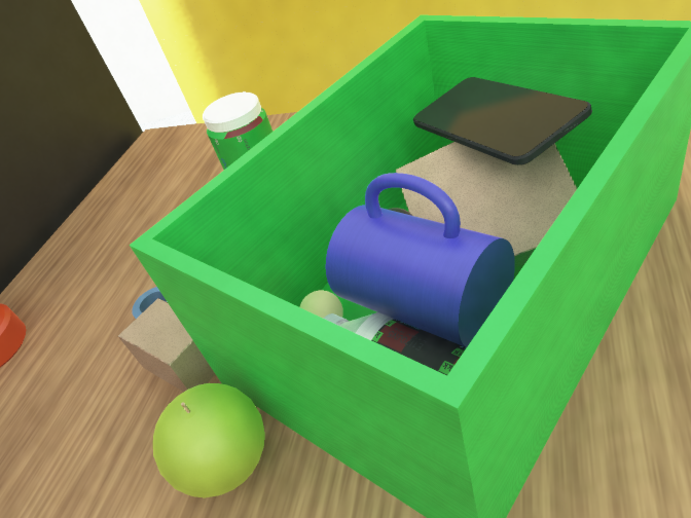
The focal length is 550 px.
1. 700 mm: is the mug near (419,263) farther than that from the camera? Return a boolean.
False
2. 800 mm: is the box near (167,347) farther than that from the camera? Return a boolean.
False
3. 920 mm: is pixel (411,24) farther than that from the camera? Return a boolean.
False
4. 260 mm: is pixel (378,318) farther than that from the camera? Return a boolean.
True
5. 1100 mm: is the phone near (502,118) farther than that from the camera? Return a boolean.
False
6. 300 mm: is pixel (310,272) farther than that from the camera? Return a boolean.
True
7. How far does pixel (664,9) lie from the point of view of this shot, in millimeters? A rough figure will do.
789 mm
